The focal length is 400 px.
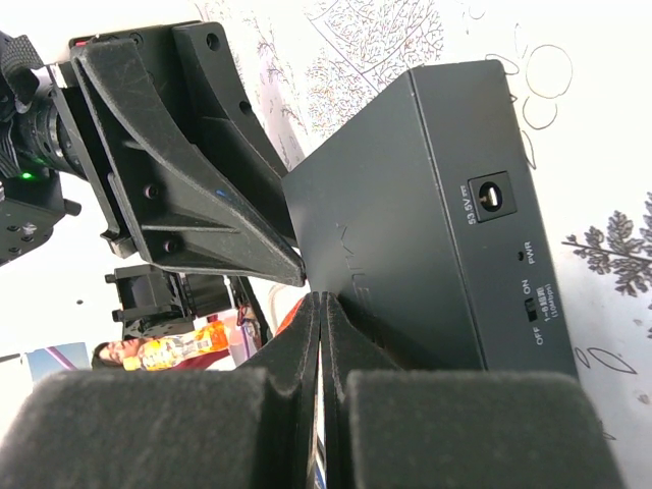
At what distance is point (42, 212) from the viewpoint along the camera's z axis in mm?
241

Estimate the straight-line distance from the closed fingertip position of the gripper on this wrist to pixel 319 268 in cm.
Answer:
1.2

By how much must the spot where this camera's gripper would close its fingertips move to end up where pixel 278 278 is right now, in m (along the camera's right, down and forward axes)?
(-0.020, -0.006, 0.030)

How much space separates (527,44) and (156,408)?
0.092 meters

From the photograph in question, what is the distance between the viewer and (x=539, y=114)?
83mm

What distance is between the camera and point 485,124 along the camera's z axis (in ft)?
0.274

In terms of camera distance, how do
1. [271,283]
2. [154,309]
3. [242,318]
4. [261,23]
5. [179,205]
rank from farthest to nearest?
[242,318] > [154,309] > [271,283] > [261,23] > [179,205]

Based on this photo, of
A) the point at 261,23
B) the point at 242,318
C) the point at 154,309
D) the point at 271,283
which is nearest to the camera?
the point at 261,23

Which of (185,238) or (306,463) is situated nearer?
(306,463)

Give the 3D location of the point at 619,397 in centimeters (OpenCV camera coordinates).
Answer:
(6.1, 3.1, 8.3)

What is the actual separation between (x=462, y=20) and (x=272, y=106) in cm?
15.3

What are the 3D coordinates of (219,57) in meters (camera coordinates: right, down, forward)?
(-0.050, -0.089, 0.186)

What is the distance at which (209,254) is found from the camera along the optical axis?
7.65 inches

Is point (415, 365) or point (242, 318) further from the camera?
point (242, 318)

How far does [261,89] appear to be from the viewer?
24.1 cm

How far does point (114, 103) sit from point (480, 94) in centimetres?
12.7

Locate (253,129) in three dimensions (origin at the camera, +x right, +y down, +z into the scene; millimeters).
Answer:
(-35, -57, 191)

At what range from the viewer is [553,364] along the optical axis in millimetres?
87

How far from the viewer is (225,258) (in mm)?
190

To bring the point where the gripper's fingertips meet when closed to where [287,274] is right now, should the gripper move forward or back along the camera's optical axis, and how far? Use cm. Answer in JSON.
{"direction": "forward", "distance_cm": 2.5}

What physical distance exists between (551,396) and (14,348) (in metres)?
0.508

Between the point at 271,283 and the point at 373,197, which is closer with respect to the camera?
the point at 373,197

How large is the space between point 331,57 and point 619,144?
0.113 meters

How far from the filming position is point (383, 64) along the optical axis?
0.415ft

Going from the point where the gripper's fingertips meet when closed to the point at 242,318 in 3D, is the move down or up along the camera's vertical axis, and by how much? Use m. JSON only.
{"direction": "down", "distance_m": 0.071}

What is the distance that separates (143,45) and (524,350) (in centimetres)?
18.4

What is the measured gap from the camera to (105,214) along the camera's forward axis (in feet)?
0.631
